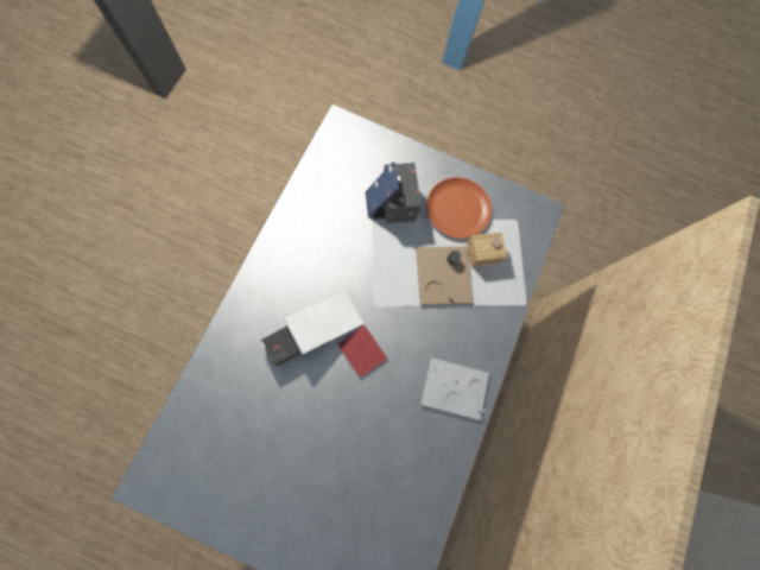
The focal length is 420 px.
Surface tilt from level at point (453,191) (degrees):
2
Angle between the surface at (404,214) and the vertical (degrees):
0
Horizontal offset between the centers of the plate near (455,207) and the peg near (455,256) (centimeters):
15
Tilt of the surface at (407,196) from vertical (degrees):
90
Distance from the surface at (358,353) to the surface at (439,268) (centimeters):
30
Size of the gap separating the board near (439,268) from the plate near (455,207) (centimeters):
2
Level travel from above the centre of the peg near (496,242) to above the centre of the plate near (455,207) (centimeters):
14
